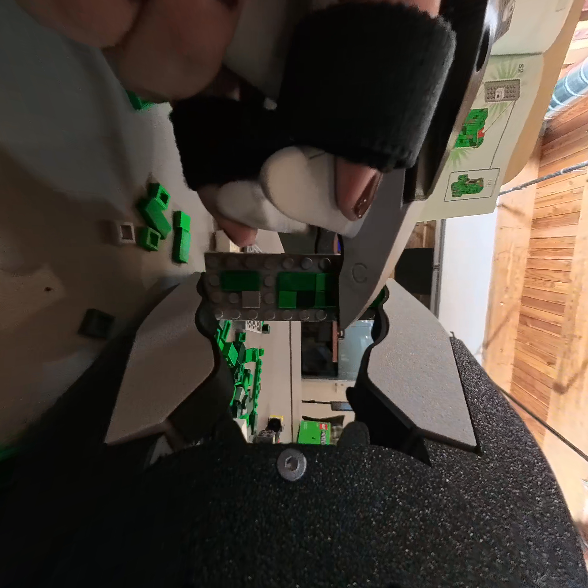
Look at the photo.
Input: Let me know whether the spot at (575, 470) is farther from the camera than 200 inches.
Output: No.
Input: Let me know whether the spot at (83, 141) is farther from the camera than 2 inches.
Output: Yes.
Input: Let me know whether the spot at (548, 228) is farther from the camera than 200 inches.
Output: No.
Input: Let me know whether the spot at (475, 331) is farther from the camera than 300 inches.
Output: No.
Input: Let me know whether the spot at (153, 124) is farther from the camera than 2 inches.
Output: Yes.
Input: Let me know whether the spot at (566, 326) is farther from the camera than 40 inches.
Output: Yes.
